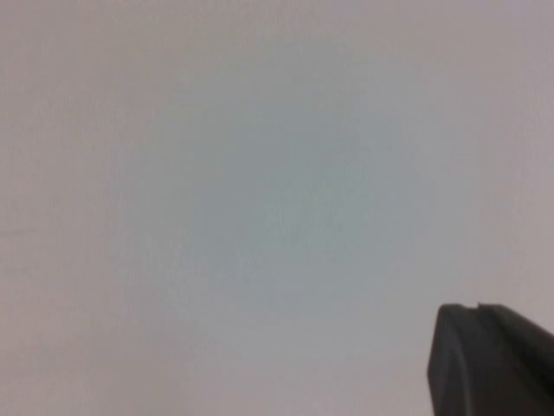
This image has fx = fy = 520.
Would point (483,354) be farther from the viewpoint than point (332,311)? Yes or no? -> no
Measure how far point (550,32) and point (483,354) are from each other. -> 35.1 cm
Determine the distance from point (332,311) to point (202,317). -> 9.5 cm
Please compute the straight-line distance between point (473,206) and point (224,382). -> 22.0 cm
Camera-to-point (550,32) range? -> 36.5 cm
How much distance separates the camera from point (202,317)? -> 38.1 cm
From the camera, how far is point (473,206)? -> 37.6 cm
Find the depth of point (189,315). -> 38.1 cm
